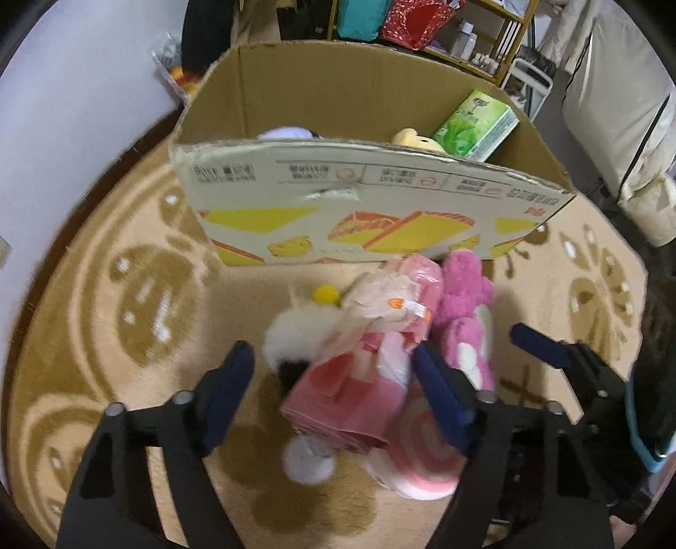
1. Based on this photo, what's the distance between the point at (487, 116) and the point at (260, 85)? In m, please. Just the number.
0.193
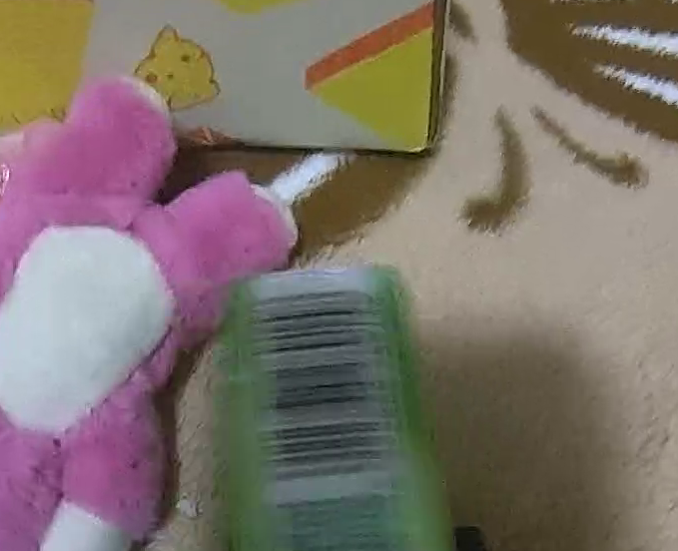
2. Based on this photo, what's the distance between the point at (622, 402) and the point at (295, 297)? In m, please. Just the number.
0.084
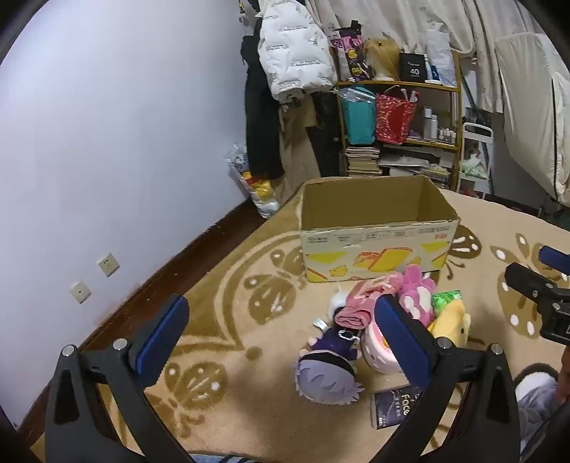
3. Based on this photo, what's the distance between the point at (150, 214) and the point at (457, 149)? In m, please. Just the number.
1.612
